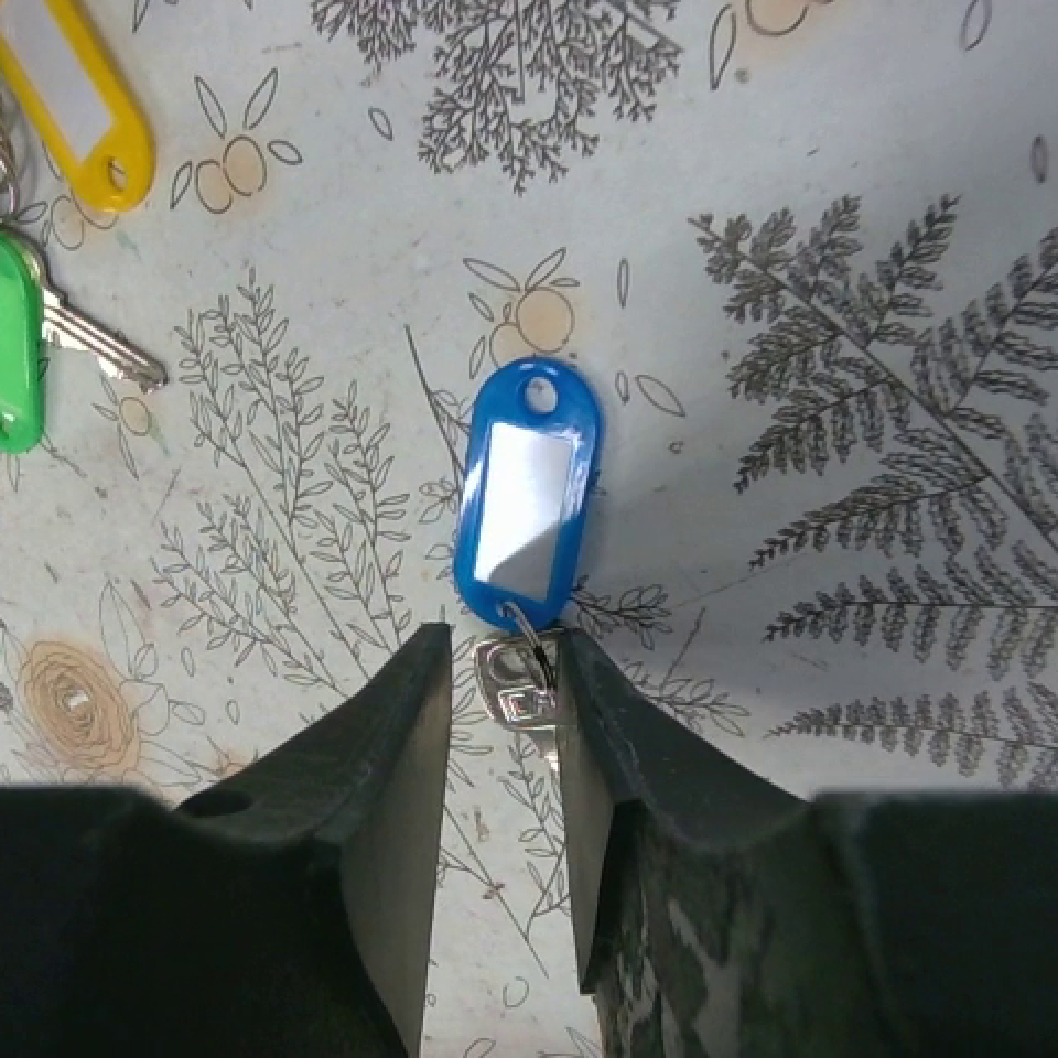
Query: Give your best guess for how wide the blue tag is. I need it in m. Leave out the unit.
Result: 0.022
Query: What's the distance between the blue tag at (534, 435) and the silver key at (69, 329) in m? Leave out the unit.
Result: 0.103
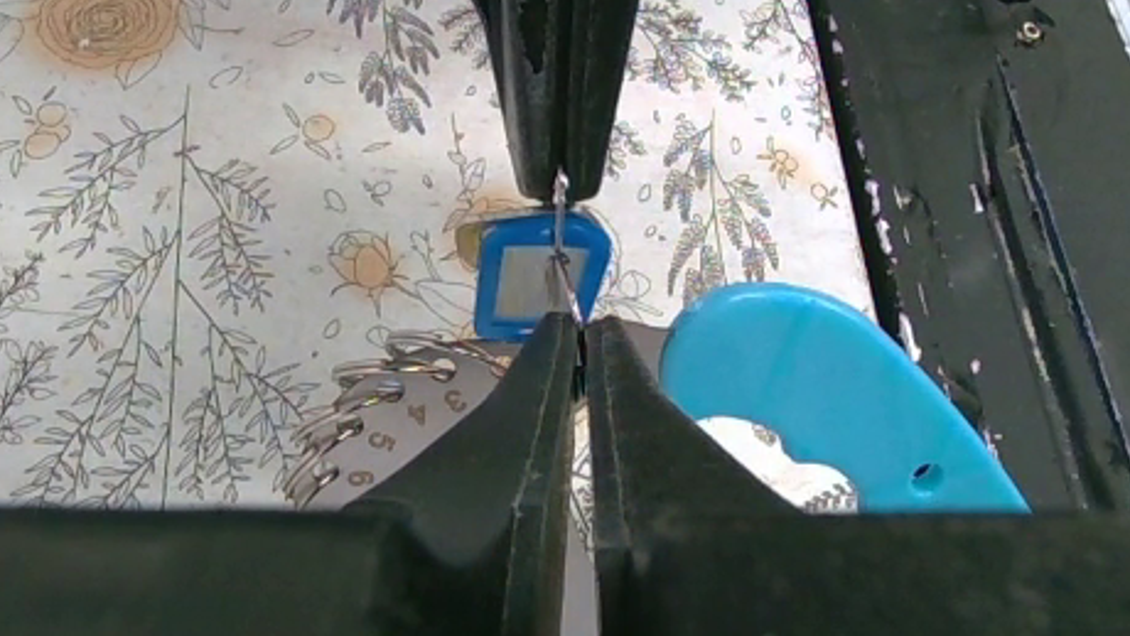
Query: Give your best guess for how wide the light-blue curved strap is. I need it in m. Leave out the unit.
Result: 0.025
